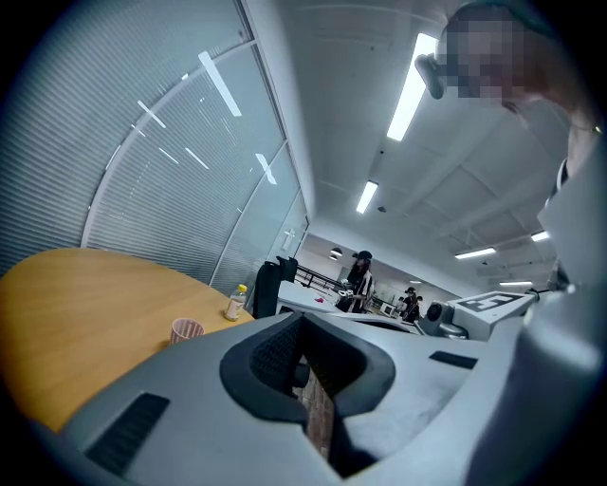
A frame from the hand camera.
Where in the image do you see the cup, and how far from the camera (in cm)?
185,329, 30 cm
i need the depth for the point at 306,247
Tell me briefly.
The z-distance from the camera to the point at 306,247 is 492 cm.
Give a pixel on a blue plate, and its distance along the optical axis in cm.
I can't answer that: there isn't a blue plate in the photo.
